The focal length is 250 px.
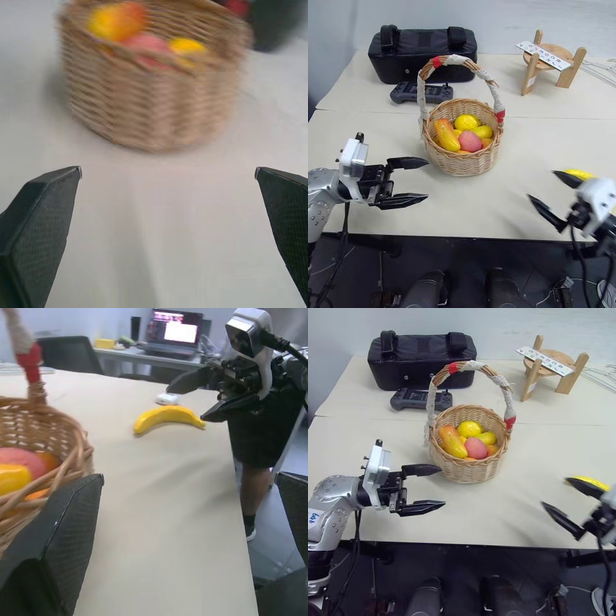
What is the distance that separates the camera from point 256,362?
0.291m

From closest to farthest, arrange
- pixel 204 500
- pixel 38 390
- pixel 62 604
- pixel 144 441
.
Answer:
pixel 62 604 → pixel 38 390 → pixel 204 500 → pixel 144 441

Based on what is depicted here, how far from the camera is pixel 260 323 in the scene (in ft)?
0.821

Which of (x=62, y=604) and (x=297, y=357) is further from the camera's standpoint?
(x=297, y=357)

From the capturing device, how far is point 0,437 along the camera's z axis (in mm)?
297

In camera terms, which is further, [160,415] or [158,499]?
[160,415]

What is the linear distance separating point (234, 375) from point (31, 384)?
9.03 inches

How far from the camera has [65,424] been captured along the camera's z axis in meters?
0.238

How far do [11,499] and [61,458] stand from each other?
14.2 centimetres

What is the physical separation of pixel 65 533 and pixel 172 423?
49.8 centimetres

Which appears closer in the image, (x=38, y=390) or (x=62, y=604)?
(x=62, y=604)

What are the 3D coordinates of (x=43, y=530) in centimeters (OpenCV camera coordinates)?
(-2.7, 1.7, 6.3)

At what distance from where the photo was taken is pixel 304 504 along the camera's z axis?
0.081 meters

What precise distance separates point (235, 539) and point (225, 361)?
0.218 metres

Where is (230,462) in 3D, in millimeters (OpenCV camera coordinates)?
(129, 1, 424)

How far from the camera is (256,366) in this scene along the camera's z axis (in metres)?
0.297

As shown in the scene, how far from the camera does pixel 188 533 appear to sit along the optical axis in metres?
0.273

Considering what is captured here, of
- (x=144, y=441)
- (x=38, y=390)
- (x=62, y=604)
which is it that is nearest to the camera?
(x=62, y=604)

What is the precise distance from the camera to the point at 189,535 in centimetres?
27.2

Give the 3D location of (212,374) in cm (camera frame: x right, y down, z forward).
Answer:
(7.9, -11.8, 33.9)

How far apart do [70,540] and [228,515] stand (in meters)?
0.265

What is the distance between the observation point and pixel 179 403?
0.666 meters
